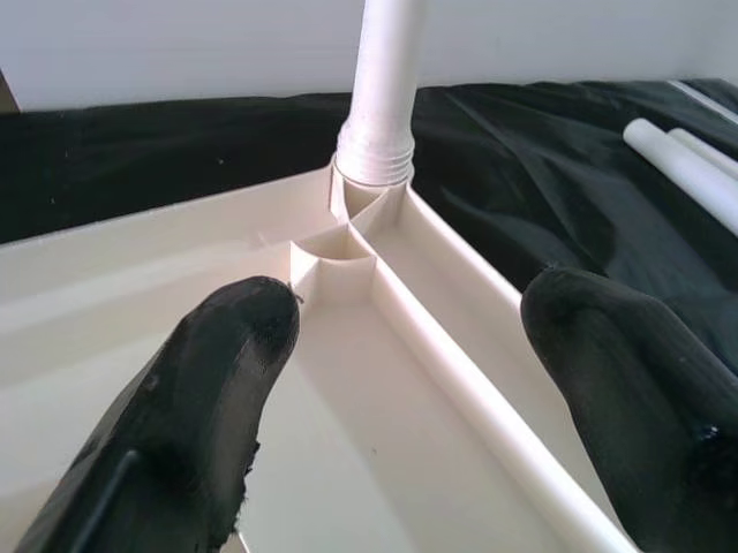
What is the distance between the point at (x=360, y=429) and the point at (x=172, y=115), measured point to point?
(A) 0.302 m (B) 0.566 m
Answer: A
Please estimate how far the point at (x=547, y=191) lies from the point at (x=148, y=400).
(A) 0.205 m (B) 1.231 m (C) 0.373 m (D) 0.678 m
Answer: C
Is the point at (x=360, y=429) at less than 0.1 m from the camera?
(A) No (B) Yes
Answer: A
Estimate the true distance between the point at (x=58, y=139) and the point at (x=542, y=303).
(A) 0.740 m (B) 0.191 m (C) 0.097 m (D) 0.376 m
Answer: D
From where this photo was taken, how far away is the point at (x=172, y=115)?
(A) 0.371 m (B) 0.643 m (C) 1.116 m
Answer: A
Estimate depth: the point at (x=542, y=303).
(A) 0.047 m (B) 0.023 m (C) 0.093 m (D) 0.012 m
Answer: C
